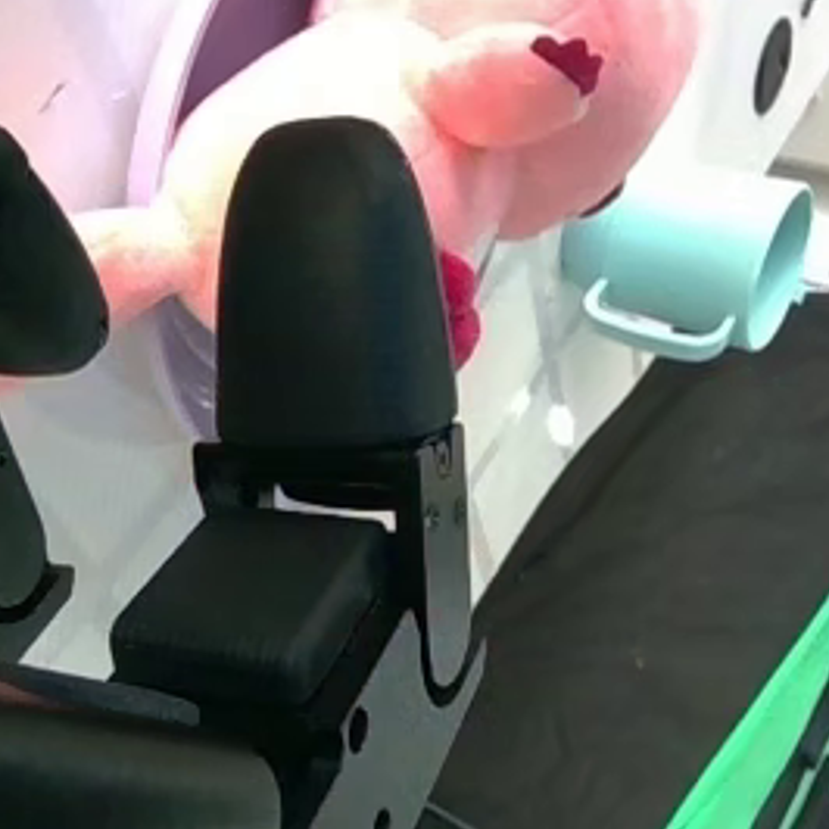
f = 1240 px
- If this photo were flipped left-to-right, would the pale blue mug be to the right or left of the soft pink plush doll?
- left
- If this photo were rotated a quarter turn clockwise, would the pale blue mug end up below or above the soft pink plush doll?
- below
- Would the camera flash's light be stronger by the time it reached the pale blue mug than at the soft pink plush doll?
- no
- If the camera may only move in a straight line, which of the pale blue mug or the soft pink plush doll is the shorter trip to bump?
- the soft pink plush doll
